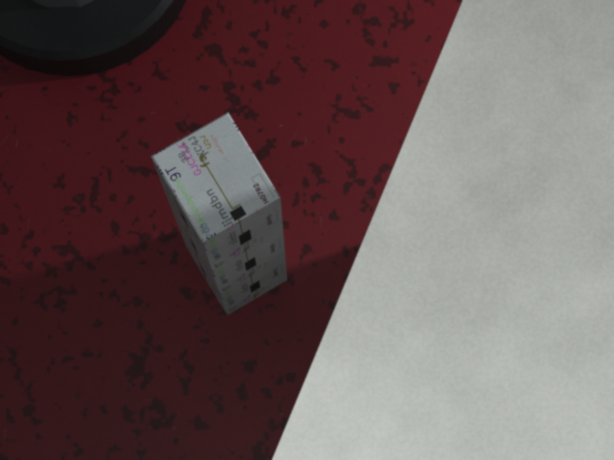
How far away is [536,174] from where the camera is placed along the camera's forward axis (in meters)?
0.351

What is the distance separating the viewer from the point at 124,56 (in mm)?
828

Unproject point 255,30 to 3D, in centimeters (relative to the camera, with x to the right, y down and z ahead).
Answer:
(-3.0, -11.9, 84.7)

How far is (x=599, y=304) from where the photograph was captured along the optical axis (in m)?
0.344

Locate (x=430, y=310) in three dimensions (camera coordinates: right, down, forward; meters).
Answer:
(0.030, 0.020, 0.343)

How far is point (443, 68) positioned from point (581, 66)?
0.114 ft

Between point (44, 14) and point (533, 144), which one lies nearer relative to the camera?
point (533, 144)

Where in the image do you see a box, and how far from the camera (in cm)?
(225, 211), 62.6 cm

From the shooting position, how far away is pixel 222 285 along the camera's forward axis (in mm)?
728

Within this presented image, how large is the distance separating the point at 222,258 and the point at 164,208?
0.157 m

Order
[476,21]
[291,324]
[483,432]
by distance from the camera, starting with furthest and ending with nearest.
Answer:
[291,324]
[476,21]
[483,432]

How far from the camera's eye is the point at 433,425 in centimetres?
33.7

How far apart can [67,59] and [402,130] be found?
0.197m

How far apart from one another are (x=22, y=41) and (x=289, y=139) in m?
0.162

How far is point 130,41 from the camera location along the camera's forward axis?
813mm

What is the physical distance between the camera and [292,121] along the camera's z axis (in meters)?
0.834

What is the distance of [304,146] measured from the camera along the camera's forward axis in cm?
83.1

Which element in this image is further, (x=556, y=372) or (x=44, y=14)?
(x=44, y=14)
